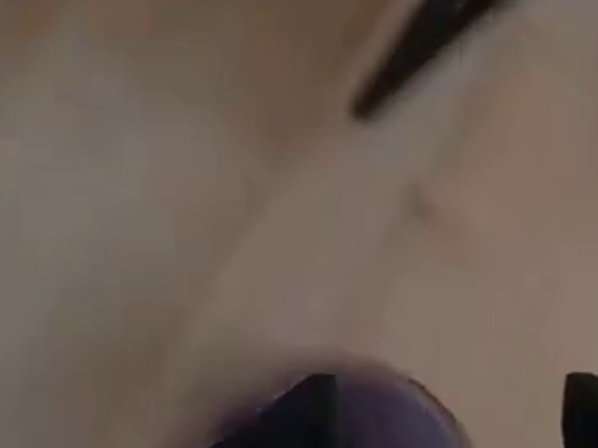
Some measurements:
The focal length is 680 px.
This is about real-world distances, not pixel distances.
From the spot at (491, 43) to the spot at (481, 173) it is 6.0 centimetres.
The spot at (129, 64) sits 27.1 centimetres from the camera.
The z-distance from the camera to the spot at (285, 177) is 28.0 centimetres.
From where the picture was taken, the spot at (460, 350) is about 29.0 centimetres away.
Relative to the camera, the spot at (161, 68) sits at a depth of 27.4 centimetres.
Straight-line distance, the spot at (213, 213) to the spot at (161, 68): 5.8 centimetres.
